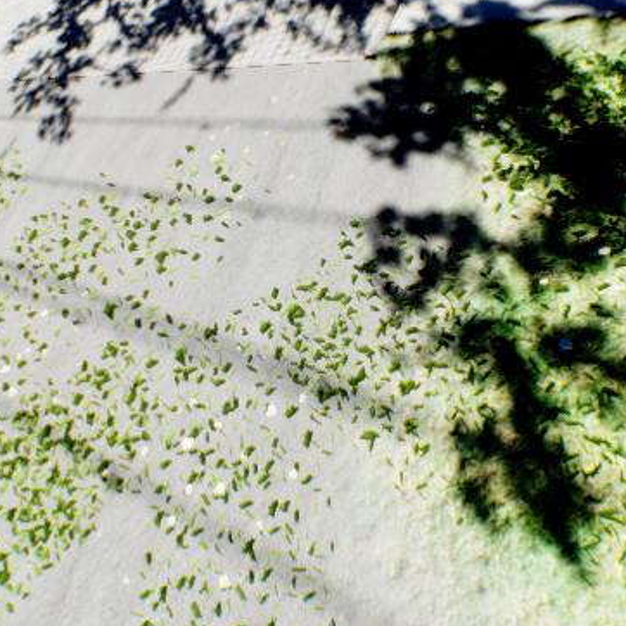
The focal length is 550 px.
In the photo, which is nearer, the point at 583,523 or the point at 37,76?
the point at 583,523

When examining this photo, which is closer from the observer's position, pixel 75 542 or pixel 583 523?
pixel 583 523

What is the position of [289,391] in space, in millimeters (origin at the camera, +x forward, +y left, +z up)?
(4446, 198, -579)

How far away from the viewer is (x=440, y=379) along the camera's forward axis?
4078mm

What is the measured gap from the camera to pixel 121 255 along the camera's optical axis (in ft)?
19.4

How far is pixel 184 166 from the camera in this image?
623cm

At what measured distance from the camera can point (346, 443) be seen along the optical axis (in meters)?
4.11

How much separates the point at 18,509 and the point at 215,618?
204 cm

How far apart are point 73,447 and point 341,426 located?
8.04ft

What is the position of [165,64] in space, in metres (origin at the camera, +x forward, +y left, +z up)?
(7.49, 2.17, 3.63)

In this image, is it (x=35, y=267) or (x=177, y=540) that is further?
(x=35, y=267)

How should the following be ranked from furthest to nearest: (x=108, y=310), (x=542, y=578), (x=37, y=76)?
(x=37, y=76) → (x=108, y=310) → (x=542, y=578)

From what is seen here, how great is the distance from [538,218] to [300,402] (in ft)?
7.54

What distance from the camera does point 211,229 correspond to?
18.3 ft

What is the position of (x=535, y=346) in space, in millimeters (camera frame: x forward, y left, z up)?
(3948, -1480, -192)

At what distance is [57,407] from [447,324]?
360 cm

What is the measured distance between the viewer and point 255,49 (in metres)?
6.82

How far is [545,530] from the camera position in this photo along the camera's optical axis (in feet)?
11.5

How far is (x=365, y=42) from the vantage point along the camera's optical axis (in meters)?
6.05

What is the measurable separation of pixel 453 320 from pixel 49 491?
11.9 ft

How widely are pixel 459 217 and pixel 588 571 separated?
251 cm

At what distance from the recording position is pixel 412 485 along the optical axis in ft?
12.6

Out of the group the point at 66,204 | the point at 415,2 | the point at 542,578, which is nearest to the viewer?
the point at 542,578
